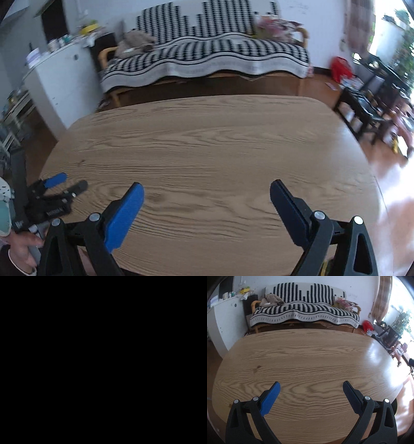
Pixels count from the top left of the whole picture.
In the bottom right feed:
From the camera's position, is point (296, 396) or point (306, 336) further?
point (306, 336)

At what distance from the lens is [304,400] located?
0.199 meters

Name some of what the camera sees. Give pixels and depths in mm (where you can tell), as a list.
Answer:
- sofa [305,310]: 856 mm
- red bag [367,326]: 1733 mm
- white cabinet [226,318]
- wooden table [310,356]: 315 mm

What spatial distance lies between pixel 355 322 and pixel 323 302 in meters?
0.695

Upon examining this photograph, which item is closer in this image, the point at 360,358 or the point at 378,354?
the point at 360,358

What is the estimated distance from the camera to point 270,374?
24.0 centimetres

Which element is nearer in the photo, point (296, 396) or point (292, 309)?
point (296, 396)

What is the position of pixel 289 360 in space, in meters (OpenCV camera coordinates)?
(-0.078, 0.004, 0.289)

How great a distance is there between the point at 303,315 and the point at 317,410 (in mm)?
983

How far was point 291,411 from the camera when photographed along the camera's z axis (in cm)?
17.4

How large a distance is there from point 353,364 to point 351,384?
0.098 m

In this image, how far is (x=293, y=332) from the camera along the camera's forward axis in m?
0.428

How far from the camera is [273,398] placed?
0.084 metres

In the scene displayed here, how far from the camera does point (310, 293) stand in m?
1.064

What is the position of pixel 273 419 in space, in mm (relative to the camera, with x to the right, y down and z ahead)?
(-98, 158, 148)

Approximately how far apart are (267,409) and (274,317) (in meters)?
1.041

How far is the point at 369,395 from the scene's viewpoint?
0.693 feet

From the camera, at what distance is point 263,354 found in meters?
0.299
